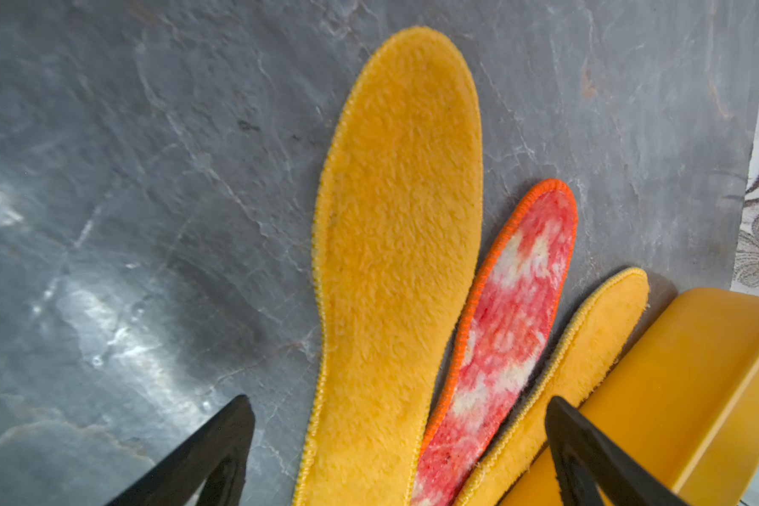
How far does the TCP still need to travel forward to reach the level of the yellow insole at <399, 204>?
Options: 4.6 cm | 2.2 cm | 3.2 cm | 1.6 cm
4.6 cm
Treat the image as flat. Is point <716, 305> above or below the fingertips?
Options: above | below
above
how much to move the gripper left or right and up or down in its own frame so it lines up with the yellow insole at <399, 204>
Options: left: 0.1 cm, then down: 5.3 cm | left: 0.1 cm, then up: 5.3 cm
left: 0.1 cm, then up: 5.3 cm
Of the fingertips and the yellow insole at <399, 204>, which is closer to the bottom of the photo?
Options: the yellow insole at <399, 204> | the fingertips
the fingertips
